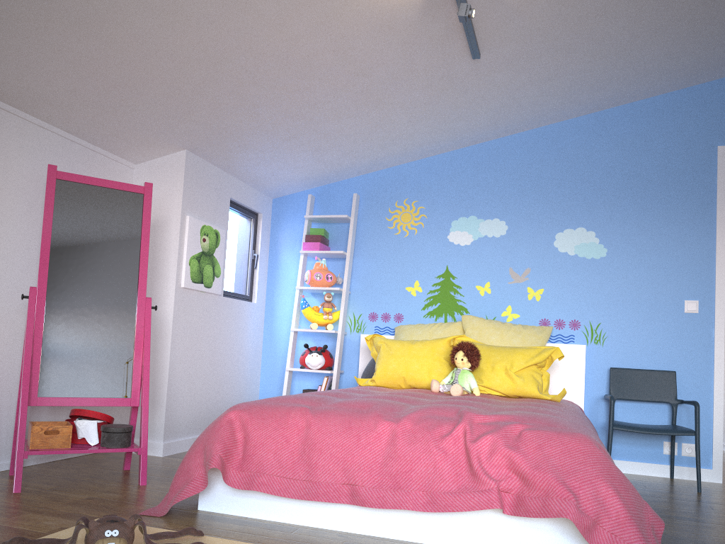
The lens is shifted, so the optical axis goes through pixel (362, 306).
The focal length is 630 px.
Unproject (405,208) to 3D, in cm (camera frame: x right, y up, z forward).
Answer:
(32, 72, 463)

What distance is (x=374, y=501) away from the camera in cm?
224

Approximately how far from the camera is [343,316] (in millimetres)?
4462

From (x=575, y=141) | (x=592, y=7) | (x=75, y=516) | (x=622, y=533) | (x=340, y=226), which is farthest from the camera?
(x=340, y=226)

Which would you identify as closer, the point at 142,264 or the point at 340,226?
the point at 142,264

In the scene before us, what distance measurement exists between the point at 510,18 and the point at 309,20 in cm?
97

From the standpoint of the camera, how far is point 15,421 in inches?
116

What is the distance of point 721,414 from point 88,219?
12.6ft

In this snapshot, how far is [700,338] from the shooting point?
397 cm

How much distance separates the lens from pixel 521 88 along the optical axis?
3.73 m

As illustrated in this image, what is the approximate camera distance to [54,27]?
251cm

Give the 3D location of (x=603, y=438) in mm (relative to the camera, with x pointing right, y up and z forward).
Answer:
(1573, -858, 4090)

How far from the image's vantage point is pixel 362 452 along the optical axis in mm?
2333

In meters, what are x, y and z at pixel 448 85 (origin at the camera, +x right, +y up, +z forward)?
(0.49, 1.25, 3.55)

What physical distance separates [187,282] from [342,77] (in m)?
1.54

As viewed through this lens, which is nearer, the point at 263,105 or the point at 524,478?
the point at 524,478

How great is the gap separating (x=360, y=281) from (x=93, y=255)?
6.84ft

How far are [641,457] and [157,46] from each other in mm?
3638

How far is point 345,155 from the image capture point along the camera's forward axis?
432cm

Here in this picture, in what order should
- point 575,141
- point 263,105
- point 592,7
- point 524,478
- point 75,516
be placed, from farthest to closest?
point 575,141 > point 263,105 > point 592,7 > point 75,516 > point 524,478

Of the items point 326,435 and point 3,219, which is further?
point 3,219

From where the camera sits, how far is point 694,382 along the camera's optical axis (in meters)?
3.96

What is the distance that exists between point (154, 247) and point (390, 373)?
163 cm
